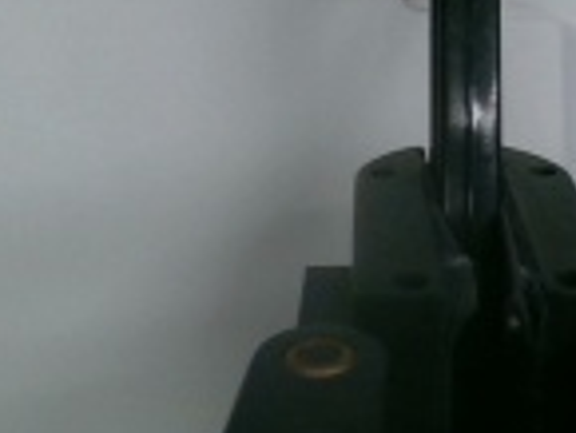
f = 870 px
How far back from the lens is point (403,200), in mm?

Around 99 mm

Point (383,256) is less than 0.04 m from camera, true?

No

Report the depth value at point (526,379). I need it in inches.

Around 3.2 in

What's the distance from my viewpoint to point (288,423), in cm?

Around 6.7 cm

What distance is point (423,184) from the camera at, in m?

Around 0.107 m

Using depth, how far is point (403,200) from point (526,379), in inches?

Around 1.0 in

